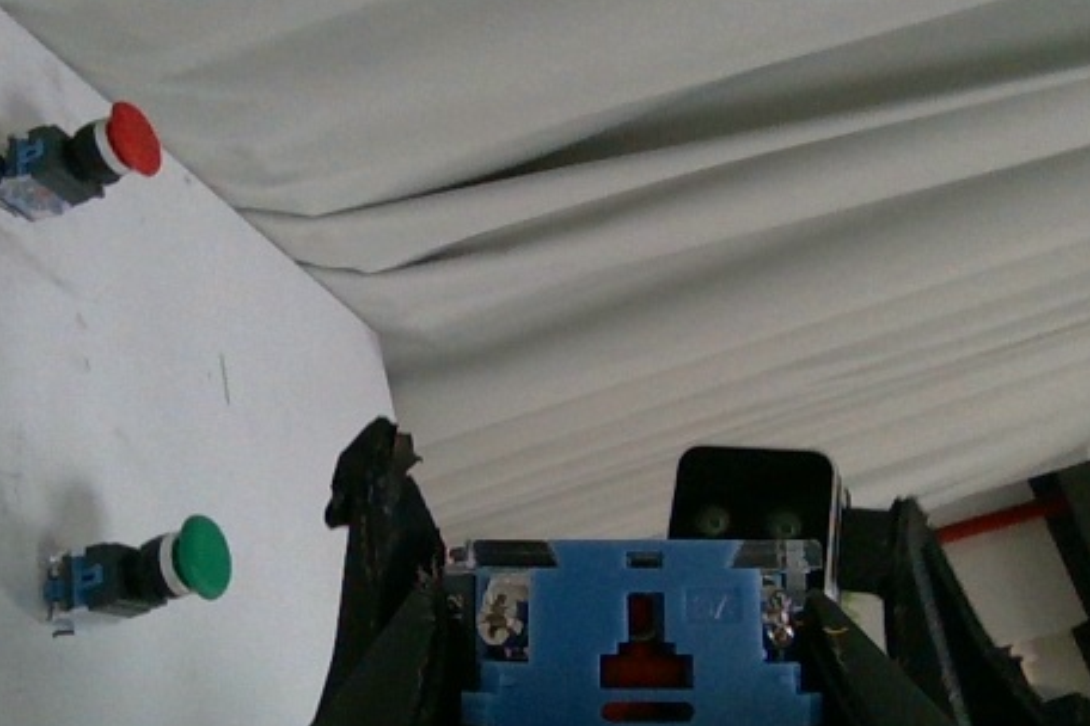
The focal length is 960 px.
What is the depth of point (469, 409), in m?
1.16
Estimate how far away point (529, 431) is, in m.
1.26
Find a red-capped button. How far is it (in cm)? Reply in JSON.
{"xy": [132, 137], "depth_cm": 46.9}
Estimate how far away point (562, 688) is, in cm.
8.1
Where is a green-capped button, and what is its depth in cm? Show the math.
Pixel: (201, 555)
Edge pixels: (203, 517), (203, 598)
Size in the image = 598 − 517 = 81 px
Real size ≈ 3.6 cm
Depth = focal length × real size / size in the image = 960 × 3.6 / 81 = 42.7 cm
